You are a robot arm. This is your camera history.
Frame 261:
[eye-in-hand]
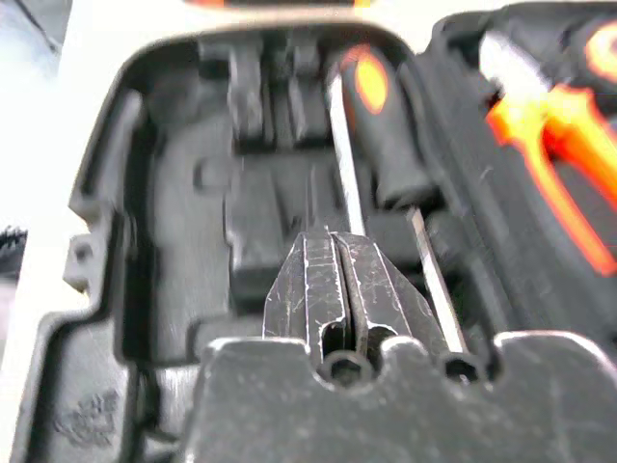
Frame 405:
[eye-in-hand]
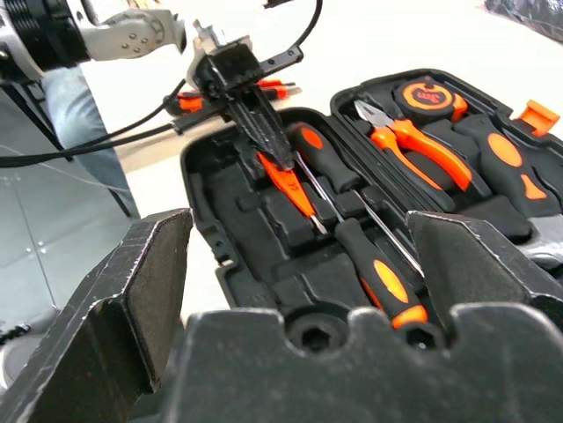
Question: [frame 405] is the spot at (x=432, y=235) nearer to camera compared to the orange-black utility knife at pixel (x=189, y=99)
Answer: Yes.

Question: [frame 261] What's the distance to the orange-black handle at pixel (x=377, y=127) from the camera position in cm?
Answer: 15.8

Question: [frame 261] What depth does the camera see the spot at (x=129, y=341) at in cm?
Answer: 11.8

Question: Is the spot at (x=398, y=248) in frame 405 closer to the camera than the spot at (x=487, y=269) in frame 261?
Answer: No.

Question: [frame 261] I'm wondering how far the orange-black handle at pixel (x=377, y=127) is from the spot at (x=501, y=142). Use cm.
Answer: 4.9

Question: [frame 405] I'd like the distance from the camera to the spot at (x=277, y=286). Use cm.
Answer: 22.8

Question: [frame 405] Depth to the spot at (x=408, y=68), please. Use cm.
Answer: 42.4

